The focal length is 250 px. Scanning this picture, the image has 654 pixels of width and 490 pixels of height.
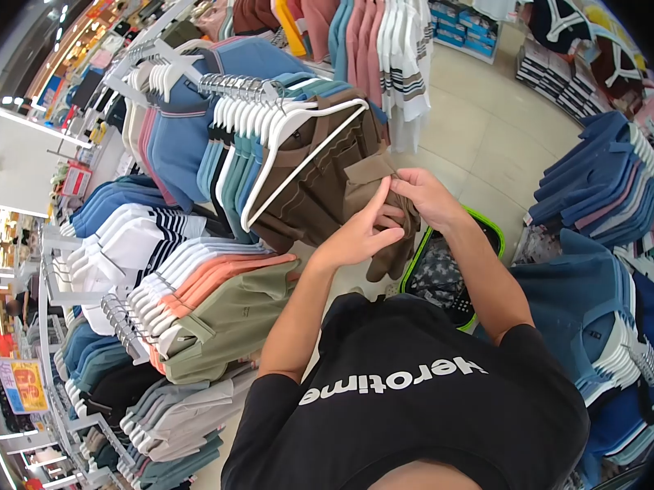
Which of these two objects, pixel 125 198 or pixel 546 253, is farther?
pixel 546 253

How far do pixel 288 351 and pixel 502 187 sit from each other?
166.2 centimetres

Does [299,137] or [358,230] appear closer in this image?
[358,230]

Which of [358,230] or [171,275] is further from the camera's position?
[171,275]

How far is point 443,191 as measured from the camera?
13.44 inches

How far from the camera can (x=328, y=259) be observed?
14.25 inches

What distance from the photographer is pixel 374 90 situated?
0.71 m

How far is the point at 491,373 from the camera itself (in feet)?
0.72

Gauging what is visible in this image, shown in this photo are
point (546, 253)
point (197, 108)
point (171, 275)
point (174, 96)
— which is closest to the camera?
point (174, 96)

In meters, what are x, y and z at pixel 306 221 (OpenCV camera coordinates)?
(-0.061, -0.073, 0.765)

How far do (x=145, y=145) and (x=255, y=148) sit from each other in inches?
12.36

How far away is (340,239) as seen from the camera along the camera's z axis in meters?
0.36

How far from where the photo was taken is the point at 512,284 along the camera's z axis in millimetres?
315

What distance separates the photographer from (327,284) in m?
0.39

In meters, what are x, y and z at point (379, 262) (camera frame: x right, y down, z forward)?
(0.116, 0.037, 0.543)

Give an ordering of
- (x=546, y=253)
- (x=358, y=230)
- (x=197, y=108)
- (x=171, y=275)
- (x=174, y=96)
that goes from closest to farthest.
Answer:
(x=358, y=230) < (x=174, y=96) < (x=197, y=108) < (x=171, y=275) < (x=546, y=253)

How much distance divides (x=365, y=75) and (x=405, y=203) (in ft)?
1.90

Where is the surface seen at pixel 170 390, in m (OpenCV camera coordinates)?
(-0.526, 0.482, 0.611)

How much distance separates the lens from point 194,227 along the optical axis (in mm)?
647

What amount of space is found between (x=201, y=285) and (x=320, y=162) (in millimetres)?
419

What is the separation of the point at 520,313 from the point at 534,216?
0.97m

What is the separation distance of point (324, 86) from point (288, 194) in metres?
0.29

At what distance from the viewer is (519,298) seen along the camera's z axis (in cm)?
31.0
